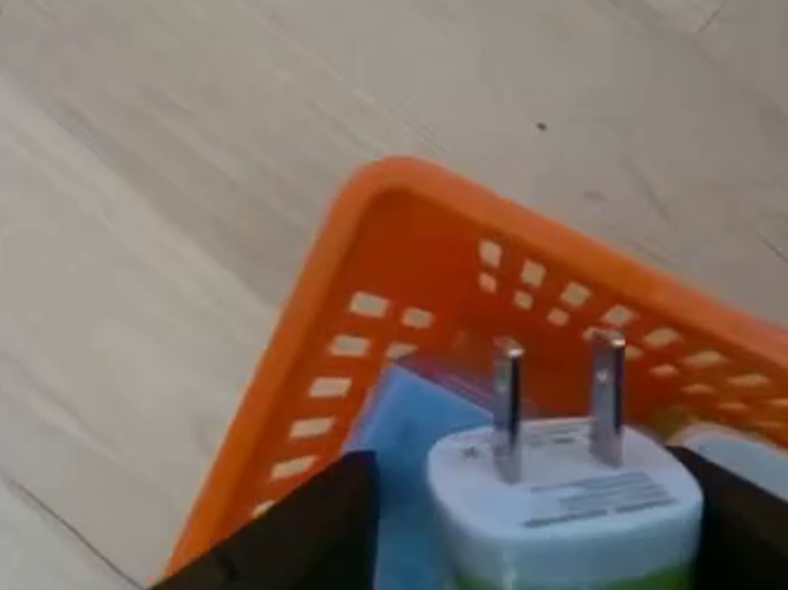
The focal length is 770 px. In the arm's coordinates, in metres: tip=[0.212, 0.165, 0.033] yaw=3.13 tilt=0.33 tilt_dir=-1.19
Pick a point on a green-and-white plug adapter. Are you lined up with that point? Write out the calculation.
Green-and-white plug adapter: pixel (562, 560)
Where the gripper would land: (526, 483)
Gap right in the picture ≈ 0.005 m
Gap up in the picture ≈ -0.001 m
Picture right, in the arm's axes = (cos(yaw), sin(yaw)) = (cos(3.13), sin(3.13)) = (-1.000, 0.012)
Picture up, in the arm's axes = (-sin(yaw), cos(yaw)) = (-0.012, -1.000)
Move = gap right * picture right + gap up * picture up = 0.005 * (-1.000, 0.012) + (-0.001) * (-0.012, -1.000) = (-0.005, 0.001) m
New position = tip + move = (0.212, 0.165) + (-0.005, 0.001) = (0.207, 0.166) m
Length of the move = sqrt((-0.005)^2 + 0.001^2) = 0.005 m
Lined up (within 0.02 m)? 0.005 < 0.02, so yes
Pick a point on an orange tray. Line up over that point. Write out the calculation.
Orange tray: pixel (406, 289)
Where the gripper would land: (526, 483)
Gap right in the picture ≈ -0.018 m
Gap up in the picture ≈ 0.028 m
Picture right, in the arm's axes = (cos(yaw), sin(yaw)) = (cos(3.13), sin(3.13)) = (-1.000, 0.012)
Picture up, in the arm's axes = (-sin(yaw), cos(yaw)) = (-0.012, -1.000)
Move = gap right * picture right + gap up * picture up = -0.018 * (-1.000, 0.012) + 0.028 * (-0.012, -1.000) = (0.018, -0.028) m
New position = tip + move = (0.212, 0.165) + (0.018, -0.028) = (0.230, 0.137) m
Length of the move = sqrt(0.018^2 + (-0.028)^2) = 0.033 m
Lined up before the move (within 0.02 m)? 0.033 >= 0.02, so no
